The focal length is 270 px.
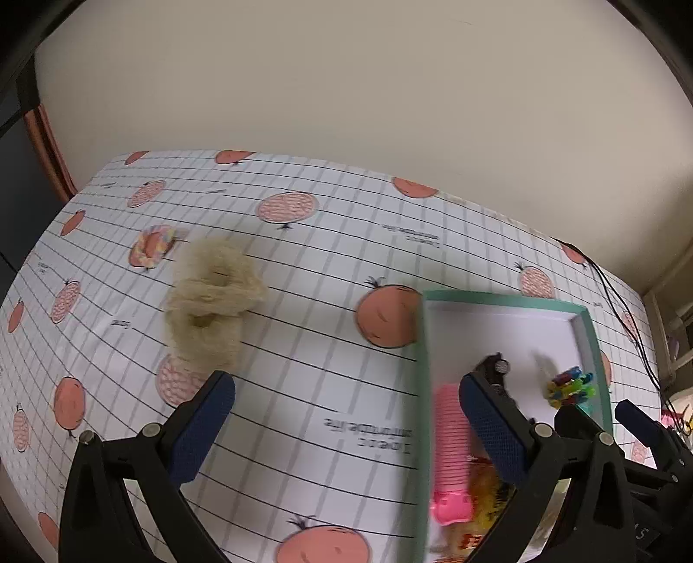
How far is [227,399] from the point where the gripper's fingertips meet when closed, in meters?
0.060

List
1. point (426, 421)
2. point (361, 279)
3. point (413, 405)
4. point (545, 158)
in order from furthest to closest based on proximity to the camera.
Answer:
point (545, 158)
point (361, 279)
point (413, 405)
point (426, 421)

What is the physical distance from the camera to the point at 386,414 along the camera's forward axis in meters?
0.189

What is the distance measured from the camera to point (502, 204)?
13.94 inches

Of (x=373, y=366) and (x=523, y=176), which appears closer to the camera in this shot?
(x=373, y=366)

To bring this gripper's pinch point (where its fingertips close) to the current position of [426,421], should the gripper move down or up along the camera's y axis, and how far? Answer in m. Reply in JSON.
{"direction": "down", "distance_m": 0.053}

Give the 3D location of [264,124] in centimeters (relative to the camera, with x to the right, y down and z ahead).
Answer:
(-13.1, -28.4, 35.4)

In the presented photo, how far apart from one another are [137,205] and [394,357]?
0.420 metres

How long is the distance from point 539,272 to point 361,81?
1.171 feet

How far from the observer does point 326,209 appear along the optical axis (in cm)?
30.3

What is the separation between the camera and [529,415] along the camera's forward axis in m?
0.185

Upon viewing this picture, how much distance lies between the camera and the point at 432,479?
0.140 metres

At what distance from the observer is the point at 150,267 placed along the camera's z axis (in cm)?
24.3

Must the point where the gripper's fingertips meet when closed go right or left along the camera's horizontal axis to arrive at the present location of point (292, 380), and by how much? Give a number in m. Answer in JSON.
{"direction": "left", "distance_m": 0.041}

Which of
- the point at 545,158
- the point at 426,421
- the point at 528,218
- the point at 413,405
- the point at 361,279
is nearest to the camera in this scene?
the point at 426,421

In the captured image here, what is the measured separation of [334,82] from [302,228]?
9.30 inches

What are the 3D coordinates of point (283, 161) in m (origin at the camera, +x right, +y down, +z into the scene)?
(-0.092, -0.203, 0.354)

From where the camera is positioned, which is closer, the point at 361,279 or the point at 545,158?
the point at 361,279

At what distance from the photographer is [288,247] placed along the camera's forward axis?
0.268 metres

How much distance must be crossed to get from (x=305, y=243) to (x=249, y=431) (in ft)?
0.618

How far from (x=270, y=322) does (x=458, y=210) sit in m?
0.279

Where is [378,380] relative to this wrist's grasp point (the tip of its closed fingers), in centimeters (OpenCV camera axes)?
(2.7, 3.1, 7.3)

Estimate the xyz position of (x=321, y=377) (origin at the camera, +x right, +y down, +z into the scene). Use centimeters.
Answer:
(-1.8, 6.3, 20.1)

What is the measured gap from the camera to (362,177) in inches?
13.49

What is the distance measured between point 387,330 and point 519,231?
10.52 inches

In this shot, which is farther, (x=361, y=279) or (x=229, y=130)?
(x=229, y=130)

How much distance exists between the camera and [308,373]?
202 mm
